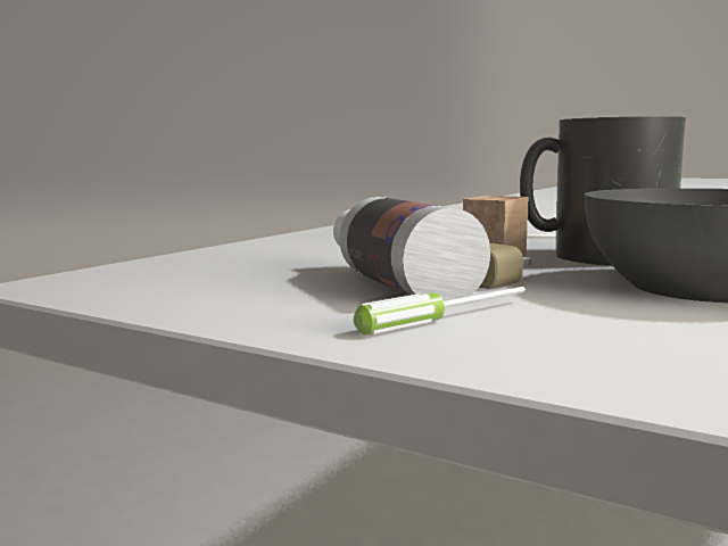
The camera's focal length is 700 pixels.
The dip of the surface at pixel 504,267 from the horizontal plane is 89 degrees.
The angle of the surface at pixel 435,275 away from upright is 0 degrees.
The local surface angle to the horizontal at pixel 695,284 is 46 degrees.
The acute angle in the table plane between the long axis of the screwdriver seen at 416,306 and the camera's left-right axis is 37 degrees.
